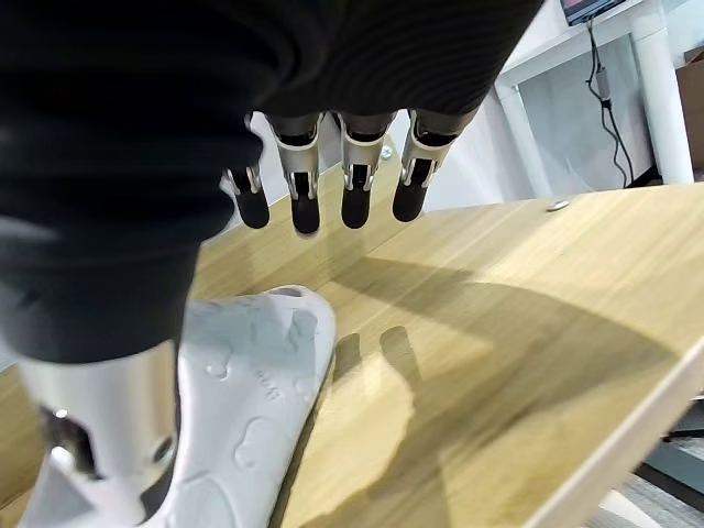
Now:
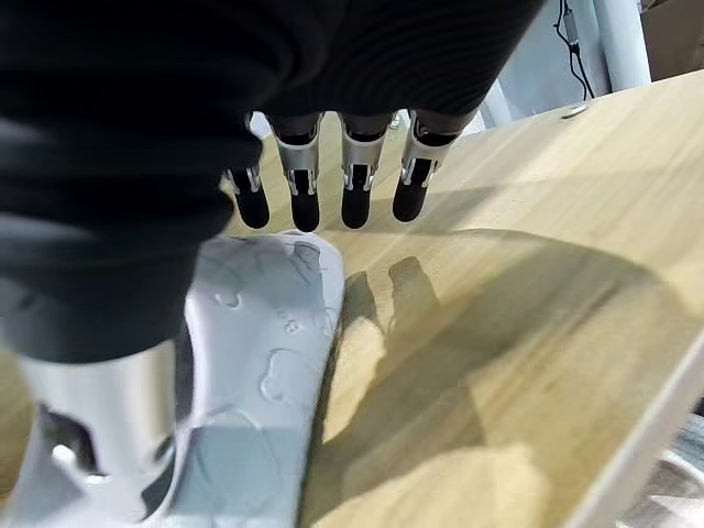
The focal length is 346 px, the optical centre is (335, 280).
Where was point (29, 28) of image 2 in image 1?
on the gripper
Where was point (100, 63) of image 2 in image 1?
on the gripper
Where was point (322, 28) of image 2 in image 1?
on the gripper
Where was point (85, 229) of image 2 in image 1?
on the gripper
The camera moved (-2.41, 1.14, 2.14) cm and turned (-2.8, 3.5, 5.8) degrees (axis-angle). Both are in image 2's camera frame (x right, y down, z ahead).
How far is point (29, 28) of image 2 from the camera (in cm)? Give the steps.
In image 1: it moves with the camera, so can't triangulate
Depth ~ 3.7 cm
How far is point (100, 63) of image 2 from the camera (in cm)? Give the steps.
In image 1: it moves with the camera, so can't triangulate
Depth ~ 4.0 cm
